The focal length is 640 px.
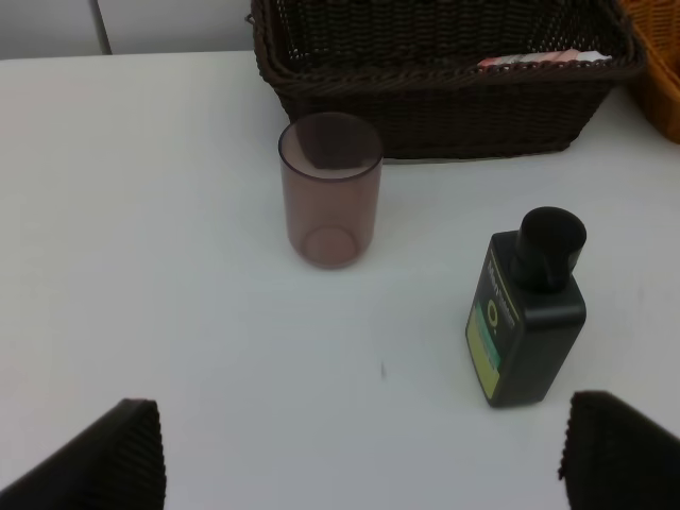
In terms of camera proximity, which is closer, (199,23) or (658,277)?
(658,277)

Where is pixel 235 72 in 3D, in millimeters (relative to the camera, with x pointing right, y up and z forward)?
(-105, 178, 620)

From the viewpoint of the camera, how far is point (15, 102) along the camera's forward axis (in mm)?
578

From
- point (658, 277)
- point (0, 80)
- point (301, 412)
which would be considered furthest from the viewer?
point (0, 80)

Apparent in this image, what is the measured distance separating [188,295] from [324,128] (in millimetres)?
150

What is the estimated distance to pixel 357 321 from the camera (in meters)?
0.444

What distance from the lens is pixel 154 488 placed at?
11.8 centimetres

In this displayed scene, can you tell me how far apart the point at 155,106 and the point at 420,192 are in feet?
0.827

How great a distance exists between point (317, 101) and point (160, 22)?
26.0cm

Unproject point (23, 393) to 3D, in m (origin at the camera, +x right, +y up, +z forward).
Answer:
(-0.198, -0.083, 0.401)

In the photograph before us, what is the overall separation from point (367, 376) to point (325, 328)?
4.5 centimetres

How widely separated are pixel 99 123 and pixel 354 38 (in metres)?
0.244

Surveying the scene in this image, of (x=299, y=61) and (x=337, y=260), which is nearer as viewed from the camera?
(x=337, y=260)

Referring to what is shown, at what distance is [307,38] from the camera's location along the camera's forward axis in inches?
23.81

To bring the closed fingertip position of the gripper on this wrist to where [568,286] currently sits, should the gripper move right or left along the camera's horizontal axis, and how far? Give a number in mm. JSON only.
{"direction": "right", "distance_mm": 112}

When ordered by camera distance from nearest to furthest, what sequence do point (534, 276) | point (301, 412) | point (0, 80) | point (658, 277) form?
point (534, 276) < point (301, 412) < point (658, 277) < point (0, 80)

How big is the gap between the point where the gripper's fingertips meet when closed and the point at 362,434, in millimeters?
279

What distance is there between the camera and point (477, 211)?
1.693ft

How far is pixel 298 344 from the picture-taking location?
430 millimetres

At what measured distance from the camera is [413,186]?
53.2 cm

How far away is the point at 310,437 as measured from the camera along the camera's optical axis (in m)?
0.390

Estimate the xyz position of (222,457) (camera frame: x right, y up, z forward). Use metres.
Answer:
(-0.072, -0.116, 0.380)

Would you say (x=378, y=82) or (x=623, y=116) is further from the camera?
(x=623, y=116)

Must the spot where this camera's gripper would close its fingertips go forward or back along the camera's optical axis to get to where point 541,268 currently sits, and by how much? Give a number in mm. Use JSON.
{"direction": "forward", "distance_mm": 199}

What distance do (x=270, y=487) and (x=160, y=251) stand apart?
19.7 centimetres

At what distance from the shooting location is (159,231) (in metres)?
0.490

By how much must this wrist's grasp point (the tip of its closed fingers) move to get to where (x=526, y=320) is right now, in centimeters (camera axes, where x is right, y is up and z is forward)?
(8.9, -0.1, 20.8)
